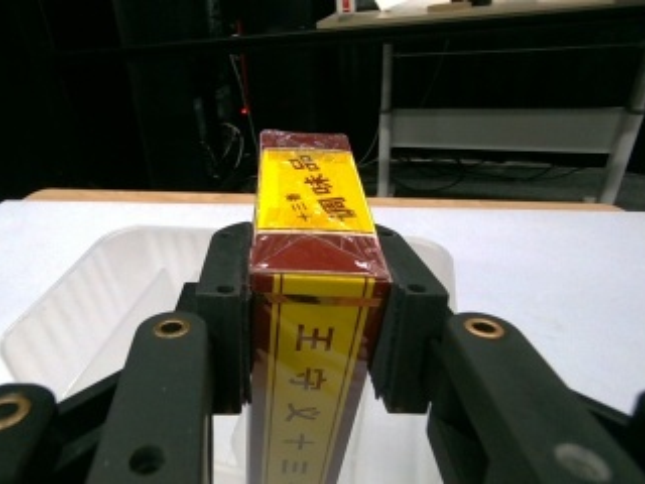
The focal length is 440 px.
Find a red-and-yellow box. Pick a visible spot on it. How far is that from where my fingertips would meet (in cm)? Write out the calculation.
Where the fingertips would meet: at (297, 267), depth ≈ 11.2 cm
Red-and-yellow box: at (319, 273), depth ≈ 7.8 cm
Forward = object depth − fingertip depth = 7.8 − 11.2 = -3.4 cm
Right of the fingertips ≈ 0.1 cm
Down from the fingertips ≈ -0.1 cm
Straight-line distance = √(forward² + right² + down²) = √((-3.4)² + 0.1² + (-0.1)²) = 3.4 cm
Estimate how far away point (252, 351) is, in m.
0.087
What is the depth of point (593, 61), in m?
1.487
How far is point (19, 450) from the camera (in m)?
0.051
